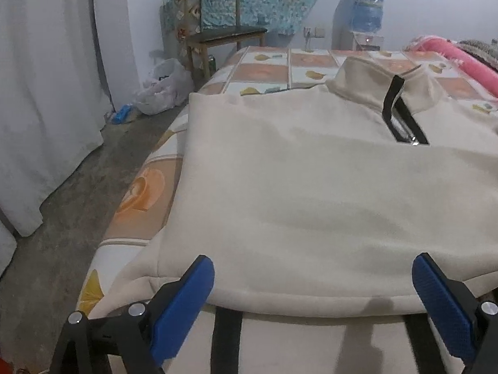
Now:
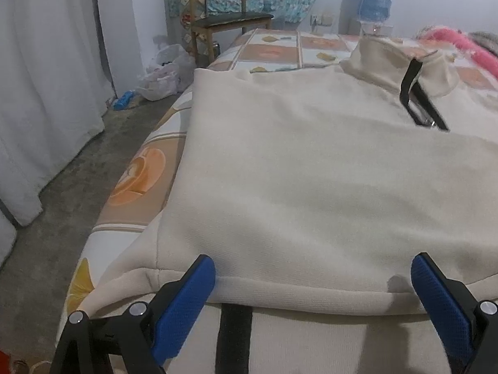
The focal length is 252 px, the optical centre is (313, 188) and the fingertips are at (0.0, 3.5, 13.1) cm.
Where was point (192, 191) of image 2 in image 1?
[190, 209]
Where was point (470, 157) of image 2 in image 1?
[446, 170]
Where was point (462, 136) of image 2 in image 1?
[442, 149]
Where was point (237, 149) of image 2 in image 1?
[228, 171]
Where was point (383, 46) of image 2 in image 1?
[366, 64]
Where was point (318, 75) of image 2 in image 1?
[304, 96]
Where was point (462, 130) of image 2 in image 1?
[443, 143]
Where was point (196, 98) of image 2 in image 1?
[191, 122]
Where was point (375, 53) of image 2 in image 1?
[359, 72]
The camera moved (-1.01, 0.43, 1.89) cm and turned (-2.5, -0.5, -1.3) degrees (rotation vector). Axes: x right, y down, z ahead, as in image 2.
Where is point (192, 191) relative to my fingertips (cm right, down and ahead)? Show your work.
In image 1: (190, 209)
Lens distortion: too large to triangulate
Depth by eye ≈ 14.2 cm
Right of the camera ≈ -7.5 cm
Down from the camera ≈ 0.2 cm
Offset = (right, down, depth) − fingertips = (-7.5, 0.2, 14.2) − (0.0, 3.5, 13.1) = (-7.5, -3.3, 1.1) cm
If I closed now, would that point be between the fingertips? no
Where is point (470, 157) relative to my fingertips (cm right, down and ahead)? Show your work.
In image 1: (446, 170)
Lens distortion: too large to triangulate
Depth by eye ≈ 19.4 cm
Right of the camera ≈ 14.1 cm
Down from the camera ≈ -2.8 cm
Offset = (right, down, depth) − fingertips = (14.1, -2.8, 19.4) − (0.0, 3.5, 13.1) = (14.1, -6.3, 6.3) cm
If I closed now, would that point be between the fingertips? no
